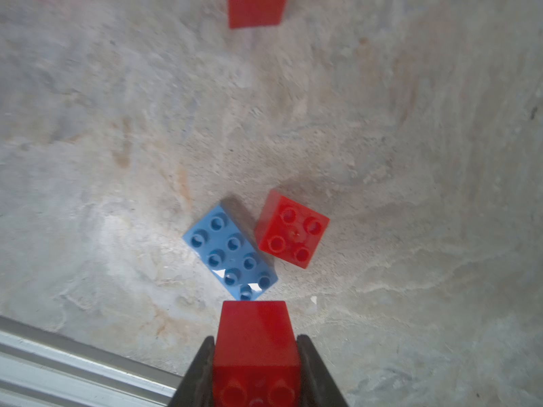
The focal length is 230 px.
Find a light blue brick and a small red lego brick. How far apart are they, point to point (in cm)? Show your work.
Light blue brick: at (215, 238), depth ≈ 14.6 cm
Small red lego brick: at (249, 13), depth ≈ 12.8 cm
Gap across the image ≈ 12.2 cm
Depth gap = 14.6 - 12.8 = 1.8 cm
Total distance = √(gap across the image² + depth gap²) = √(12.2² + 1.8²) = 12.3 cm
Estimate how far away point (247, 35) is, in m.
0.14
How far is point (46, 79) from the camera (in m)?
0.14
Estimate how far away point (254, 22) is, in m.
0.14
